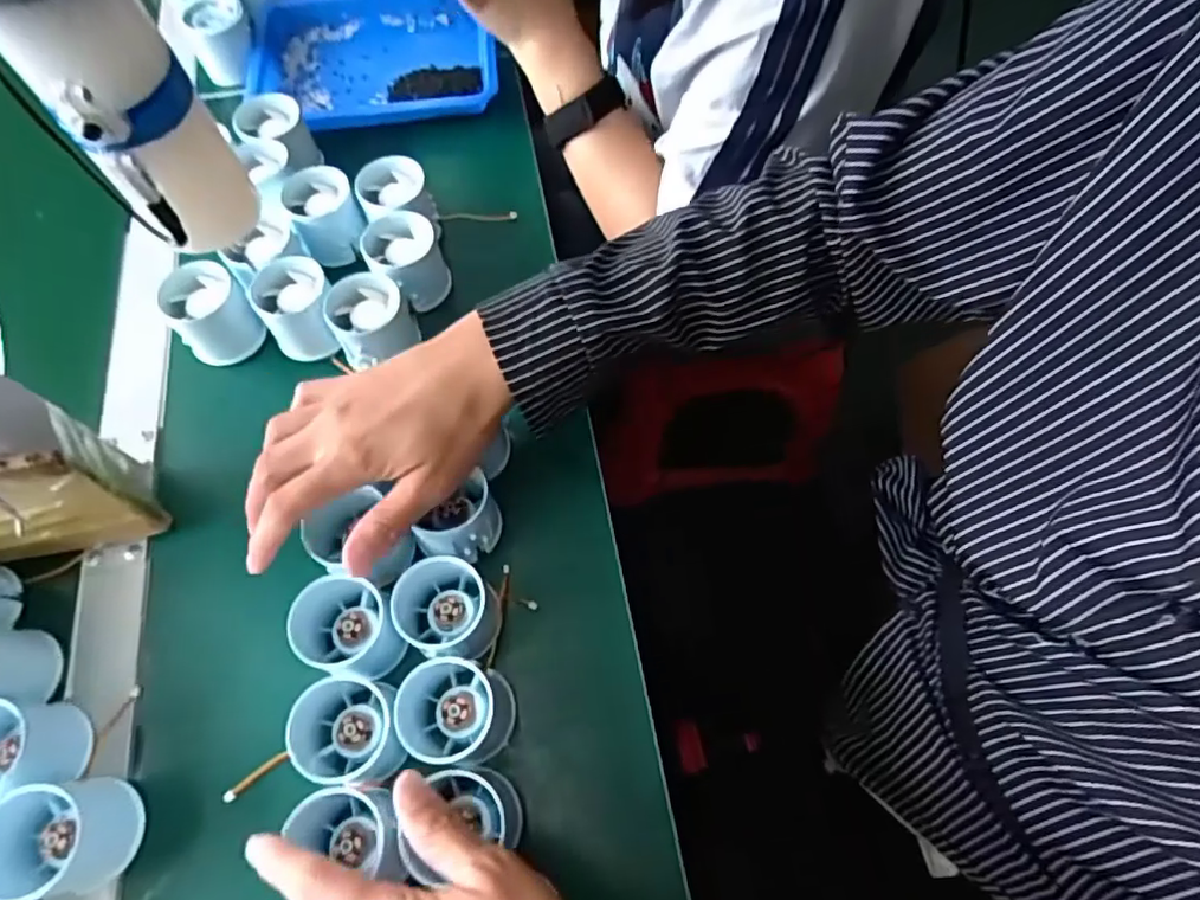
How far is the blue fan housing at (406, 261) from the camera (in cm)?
50.7
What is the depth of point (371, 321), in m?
0.466
